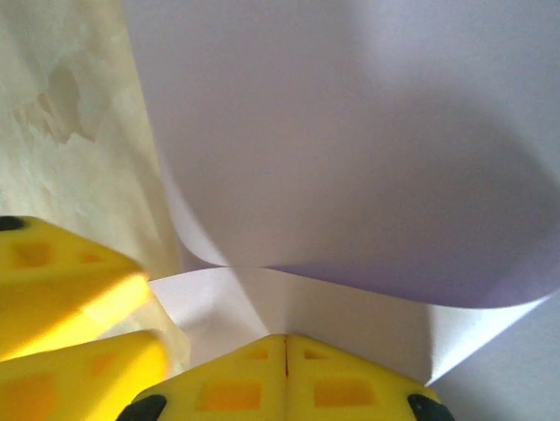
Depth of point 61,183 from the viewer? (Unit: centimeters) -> Looks like 16.3 cm.
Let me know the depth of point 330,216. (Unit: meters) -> It's roughly 0.073 m from the lens.
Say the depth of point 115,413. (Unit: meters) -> About 0.076 m.
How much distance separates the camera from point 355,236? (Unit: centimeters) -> Close to 7.1 cm.
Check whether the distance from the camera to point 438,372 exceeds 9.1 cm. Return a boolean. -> false
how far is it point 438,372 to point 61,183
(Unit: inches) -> Somewhere around 6.3 in.
